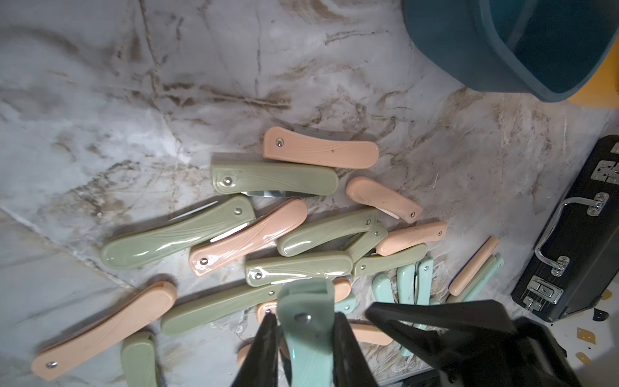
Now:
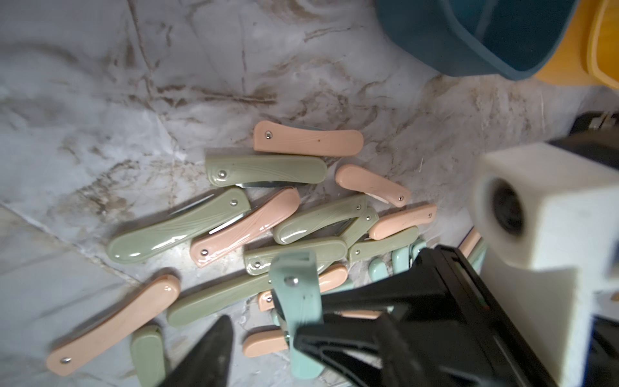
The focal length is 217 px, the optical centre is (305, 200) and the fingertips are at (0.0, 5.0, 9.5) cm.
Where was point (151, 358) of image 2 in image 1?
[141, 365]
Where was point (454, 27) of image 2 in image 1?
[491, 38]
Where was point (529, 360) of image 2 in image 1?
out of view
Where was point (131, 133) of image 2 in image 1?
[132, 131]
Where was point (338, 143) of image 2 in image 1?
[352, 155]
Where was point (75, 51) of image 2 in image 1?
[75, 40]
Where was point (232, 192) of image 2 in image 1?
[237, 200]
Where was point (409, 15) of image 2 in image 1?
[442, 22]
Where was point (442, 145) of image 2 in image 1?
[459, 161]
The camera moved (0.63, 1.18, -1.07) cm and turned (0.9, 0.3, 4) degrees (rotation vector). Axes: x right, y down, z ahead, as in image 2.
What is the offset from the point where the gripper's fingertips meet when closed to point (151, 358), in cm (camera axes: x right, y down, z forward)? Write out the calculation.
Match in image 1: (141, 365)
Lens distortion: small
With the camera's turn undone = (141, 365) rotated by (-0.9, -0.3, -4) degrees = (149, 382)
Parallax in y = 382 − 358 = 24 px
Pixels from centre = 382 − 200 = 182 px
Depth = (focal length × move down − pixels from centre × move ahead) / parallax = (217 × 1.18 − 182 × (-1.07)) / 24 = (256.06 − (-194.74)) / 24 = 450.8 / 24 = 18.8 cm
Right of the camera ≈ -13.4 cm
Down from the camera ≈ 12.8 cm
Offset = (right, down, depth) − fingertips = (-13.4, 12.8, 18.8) − (0.0, 5.0, 9.5) = (-13.4, 7.8, 9.3) cm
Between the fingers? no
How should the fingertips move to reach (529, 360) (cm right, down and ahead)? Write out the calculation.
Match in image 1: out of view, so can't triangulate
Depth by eye ≈ 9.1 cm
Right of the camera ≈ 9.5 cm
Down from the camera ≈ 6.3 cm
Offset = (right, down, depth) − fingertips = (9.5, 6.3, 9.1) − (0.0, 5.0, 9.5) = (9.5, 1.3, -0.4) cm
Between the fingers? no
